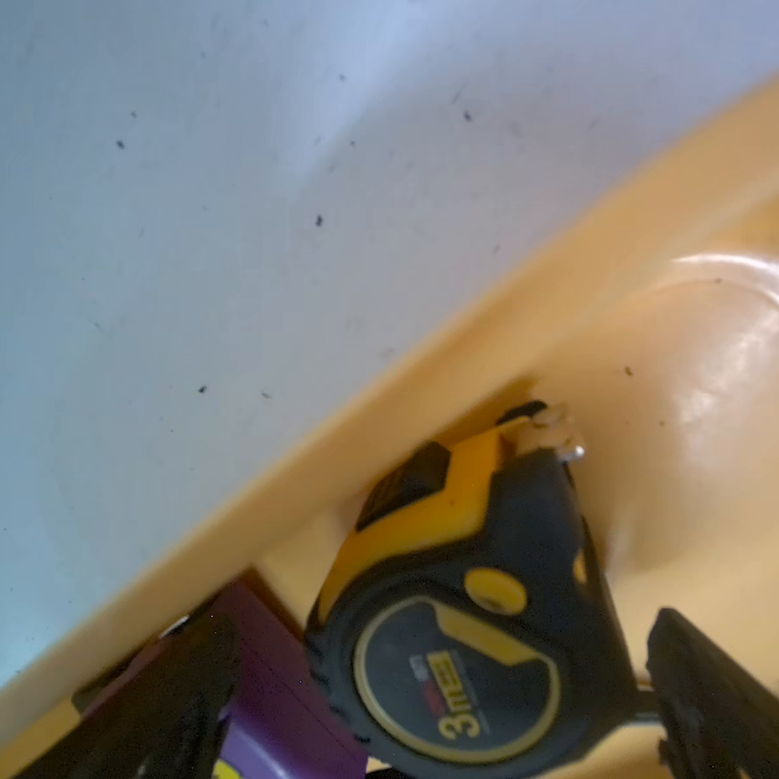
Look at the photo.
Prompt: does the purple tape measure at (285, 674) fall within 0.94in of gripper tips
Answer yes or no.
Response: no

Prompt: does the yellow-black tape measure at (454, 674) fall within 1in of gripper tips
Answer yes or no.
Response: yes

